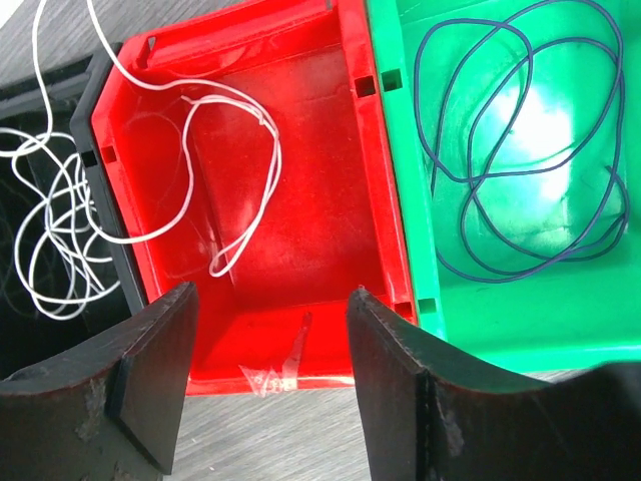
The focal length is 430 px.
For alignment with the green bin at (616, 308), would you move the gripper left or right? Right
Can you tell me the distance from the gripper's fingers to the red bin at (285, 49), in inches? 5.4 in
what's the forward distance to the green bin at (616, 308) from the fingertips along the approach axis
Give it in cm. 1.6 cm
